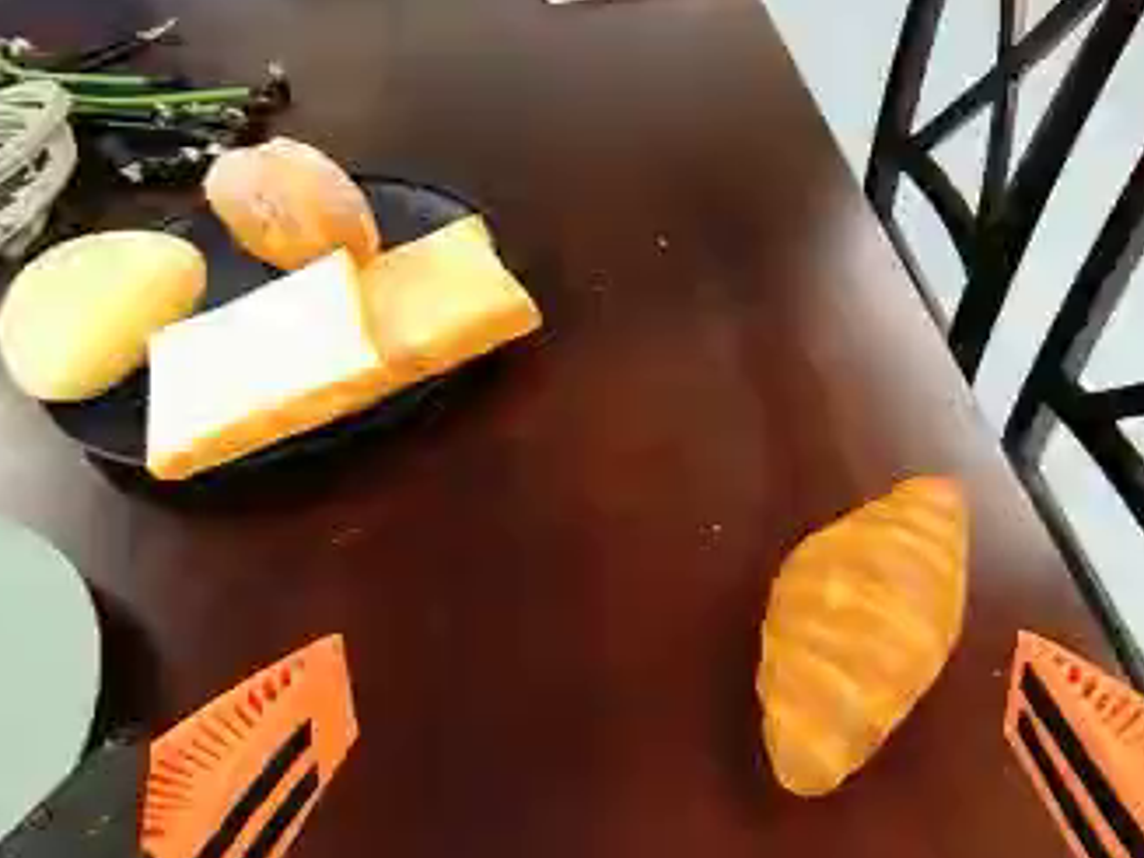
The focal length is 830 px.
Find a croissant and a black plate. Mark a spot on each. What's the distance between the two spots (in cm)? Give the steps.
Croissant: at (869, 597), depth ≈ 28.8 cm
Black plate: at (106, 421), depth ≈ 40.9 cm
Difference across the image ≈ 35.6 cm
Depth difference = 40.9 - 28.8 = 12.1 cm
Total distance = sqrt(difference across the image^2 + depth difference^2) = sqrt(35.6^2 + 12.1^2) = 37.6 cm
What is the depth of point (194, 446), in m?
0.359
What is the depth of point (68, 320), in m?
0.399
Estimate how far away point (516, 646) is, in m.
0.329
